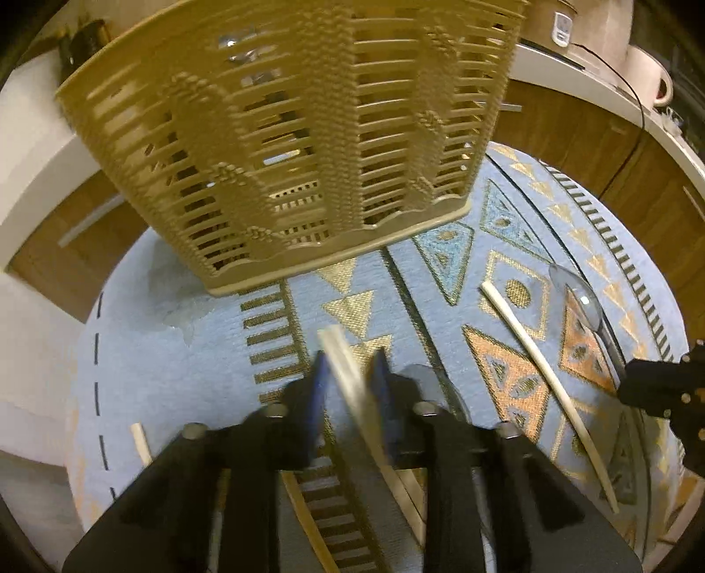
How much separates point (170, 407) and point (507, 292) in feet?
0.662

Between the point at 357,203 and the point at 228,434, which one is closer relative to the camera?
the point at 228,434

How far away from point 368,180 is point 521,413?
5.31 inches

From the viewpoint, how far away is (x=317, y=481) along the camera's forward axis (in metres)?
0.100

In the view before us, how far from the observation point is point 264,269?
0.463ft

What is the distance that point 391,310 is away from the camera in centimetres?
13.6

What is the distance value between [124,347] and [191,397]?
73 mm

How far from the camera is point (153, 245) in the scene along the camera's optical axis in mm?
172

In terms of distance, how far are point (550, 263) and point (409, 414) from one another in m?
0.142

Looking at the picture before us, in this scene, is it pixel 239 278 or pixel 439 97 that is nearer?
pixel 439 97

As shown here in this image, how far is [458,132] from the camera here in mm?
104

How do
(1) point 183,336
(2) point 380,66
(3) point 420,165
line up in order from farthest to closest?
(1) point 183,336, (3) point 420,165, (2) point 380,66

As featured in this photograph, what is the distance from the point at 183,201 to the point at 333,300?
88mm

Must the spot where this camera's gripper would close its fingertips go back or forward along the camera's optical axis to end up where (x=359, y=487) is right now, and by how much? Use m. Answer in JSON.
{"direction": "back", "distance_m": 0.032}

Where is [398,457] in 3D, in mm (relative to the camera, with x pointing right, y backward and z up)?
(13, -64, -45)

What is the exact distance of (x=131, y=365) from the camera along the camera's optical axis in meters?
0.128

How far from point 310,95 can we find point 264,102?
1.5cm

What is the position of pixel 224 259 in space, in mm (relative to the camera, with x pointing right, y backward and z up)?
(-66, -128, 17)

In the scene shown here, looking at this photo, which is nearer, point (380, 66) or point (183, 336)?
point (380, 66)

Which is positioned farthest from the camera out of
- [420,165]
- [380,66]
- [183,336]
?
[183,336]

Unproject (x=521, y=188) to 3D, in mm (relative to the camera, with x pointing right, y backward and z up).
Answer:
(135, -175, 83)

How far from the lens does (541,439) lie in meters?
0.098

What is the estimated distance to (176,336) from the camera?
5.37 inches

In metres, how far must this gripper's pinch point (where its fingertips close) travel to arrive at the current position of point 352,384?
0.012

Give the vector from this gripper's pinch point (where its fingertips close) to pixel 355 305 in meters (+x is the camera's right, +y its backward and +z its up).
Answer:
(0.002, -0.009, 0.028)

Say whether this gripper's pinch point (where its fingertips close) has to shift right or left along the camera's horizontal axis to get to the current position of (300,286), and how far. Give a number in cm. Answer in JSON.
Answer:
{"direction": "left", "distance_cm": 2.8}

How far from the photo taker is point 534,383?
0.112m
